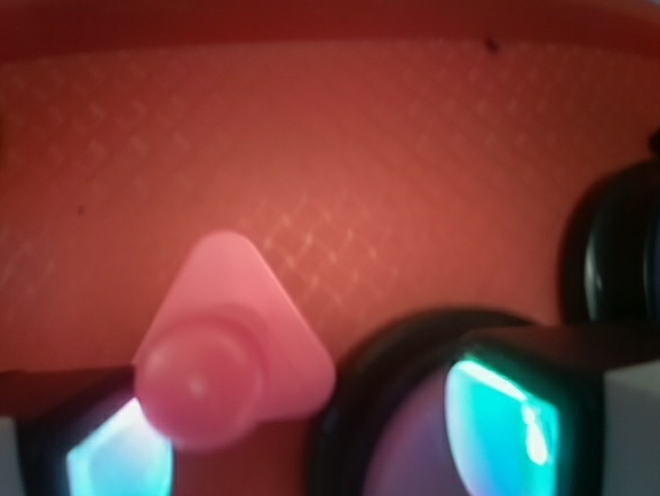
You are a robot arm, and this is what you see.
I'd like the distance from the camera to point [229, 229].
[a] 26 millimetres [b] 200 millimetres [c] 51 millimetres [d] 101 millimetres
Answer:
d
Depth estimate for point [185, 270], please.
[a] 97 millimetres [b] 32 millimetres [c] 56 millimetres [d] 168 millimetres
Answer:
a
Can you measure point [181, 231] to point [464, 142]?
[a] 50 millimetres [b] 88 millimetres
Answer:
b
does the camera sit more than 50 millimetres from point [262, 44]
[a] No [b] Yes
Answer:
b
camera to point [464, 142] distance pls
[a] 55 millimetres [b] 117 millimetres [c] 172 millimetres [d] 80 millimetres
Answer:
b
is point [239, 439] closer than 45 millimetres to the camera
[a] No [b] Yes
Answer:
a
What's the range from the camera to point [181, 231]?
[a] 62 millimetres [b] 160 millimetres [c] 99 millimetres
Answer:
c
